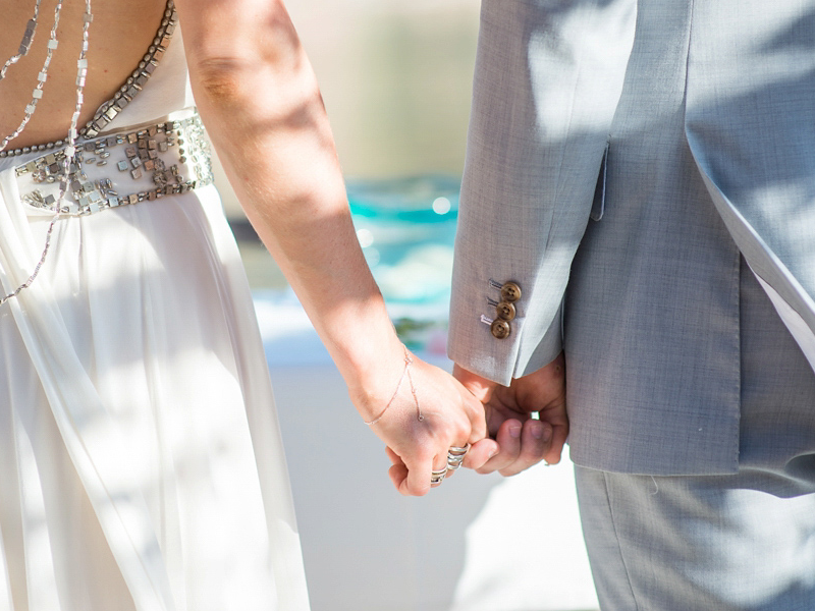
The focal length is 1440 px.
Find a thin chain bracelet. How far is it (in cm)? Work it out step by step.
Location: (399, 388)
Endpoints: (371, 426), (411, 353)
Size in pixels = √((411 - 371)² + (426 - 353)²) = 83 px
Physical size ≈ 6.8 cm
Distance from the camera = focal length · physical size / size in pixels = 1440 · 6.8 / 83 = 118.0 cm
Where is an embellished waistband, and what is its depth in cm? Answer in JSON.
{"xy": [90, 165], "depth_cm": 109.8}
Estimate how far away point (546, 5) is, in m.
1.092
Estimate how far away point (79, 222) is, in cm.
110.0
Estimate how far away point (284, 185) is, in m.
1.087
